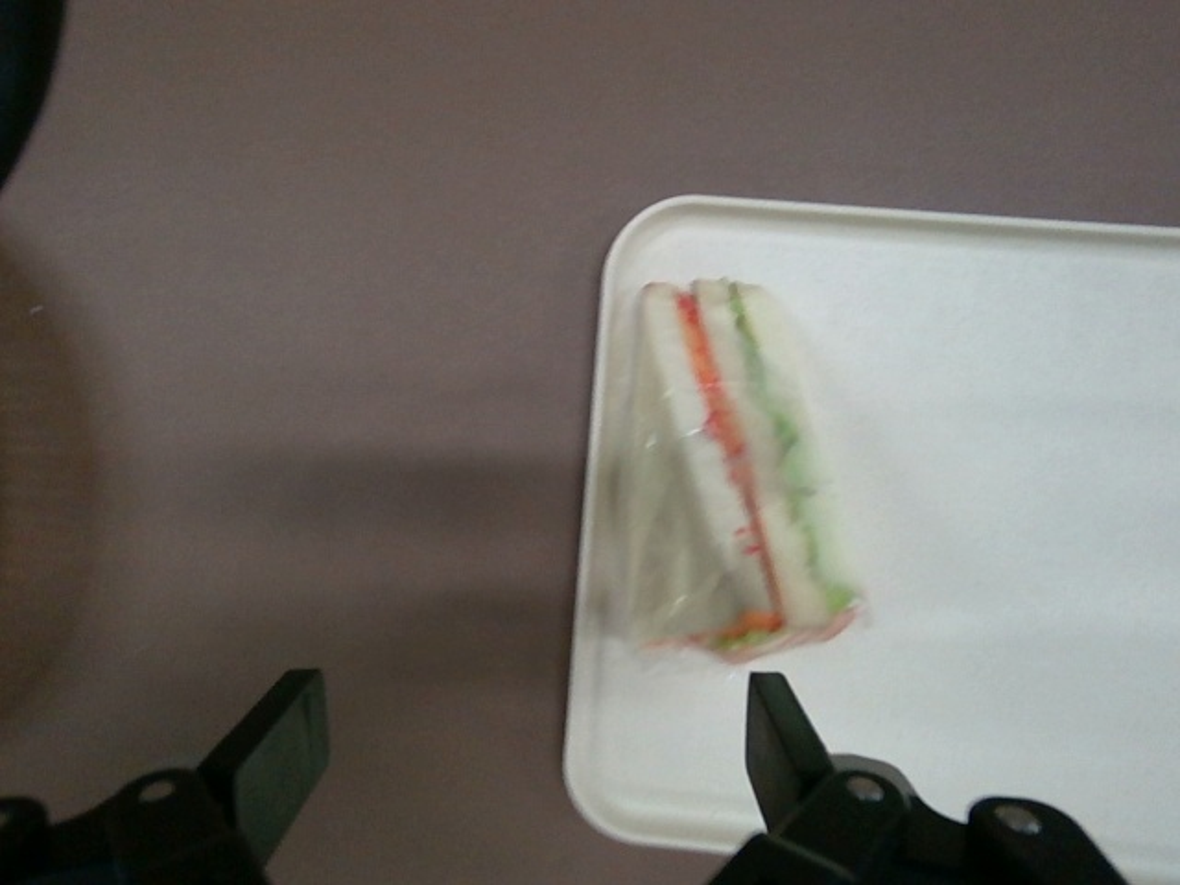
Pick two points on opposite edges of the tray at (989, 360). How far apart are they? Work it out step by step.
Actual size ≈ 22.4 cm
Edges: (876, 757), (914, 212)
Size in pixels = √((914 - 876)² + (757 - 212)²) = 546 px
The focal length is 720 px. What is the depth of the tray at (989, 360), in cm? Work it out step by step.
Distance from the camera = focal length · actual size / size in pixels = 720 · 22.4 / 546 = 29.5 cm
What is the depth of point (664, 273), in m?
0.29
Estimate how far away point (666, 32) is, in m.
0.28
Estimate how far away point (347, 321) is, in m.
0.30
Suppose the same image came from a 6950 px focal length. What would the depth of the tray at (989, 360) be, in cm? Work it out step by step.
Distance from the camera = focal length · actual size / size in pixels = 6950 · 22.4 / 546 = 285.1 cm
